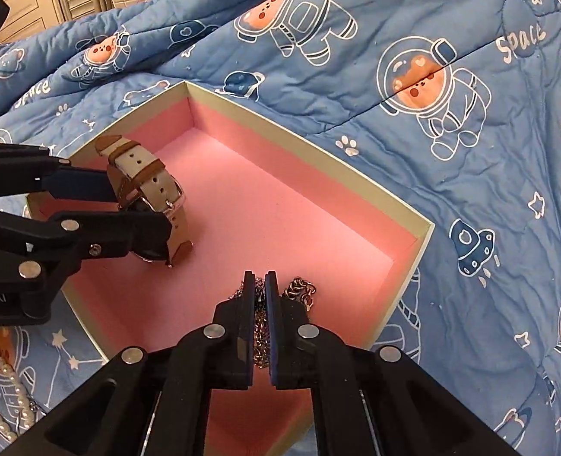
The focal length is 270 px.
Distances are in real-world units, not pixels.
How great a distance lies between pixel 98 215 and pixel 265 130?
11.2 cm

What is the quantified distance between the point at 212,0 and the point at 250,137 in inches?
6.83

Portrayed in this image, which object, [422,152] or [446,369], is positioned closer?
[446,369]

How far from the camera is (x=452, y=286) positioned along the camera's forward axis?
15.8 cm

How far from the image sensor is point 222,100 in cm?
16.4

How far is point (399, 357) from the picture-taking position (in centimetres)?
6.7

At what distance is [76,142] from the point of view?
0.191m

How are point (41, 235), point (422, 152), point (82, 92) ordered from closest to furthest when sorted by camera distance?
point (41, 235)
point (422, 152)
point (82, 92)

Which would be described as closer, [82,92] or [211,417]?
[211,417]

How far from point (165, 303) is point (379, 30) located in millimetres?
247

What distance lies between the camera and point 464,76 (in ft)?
0.484

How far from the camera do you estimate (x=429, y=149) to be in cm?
18.5

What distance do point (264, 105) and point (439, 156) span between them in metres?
0.165

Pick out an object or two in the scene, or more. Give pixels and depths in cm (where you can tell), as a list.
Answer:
- pearl bracelet [2,396]
- box [423,229]: 13.0 cm
- blanket [432,18]: 13.1 cm
- watch [155,195]: 11.8 cm

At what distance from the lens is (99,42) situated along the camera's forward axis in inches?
8.25

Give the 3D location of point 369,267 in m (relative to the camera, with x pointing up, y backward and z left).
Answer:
(-0.026, -0.162, -0.057)

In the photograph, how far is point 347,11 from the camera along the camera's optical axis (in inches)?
5.90

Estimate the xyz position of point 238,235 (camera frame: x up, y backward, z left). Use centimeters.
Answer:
(-0.5, -16.7, 2.6)
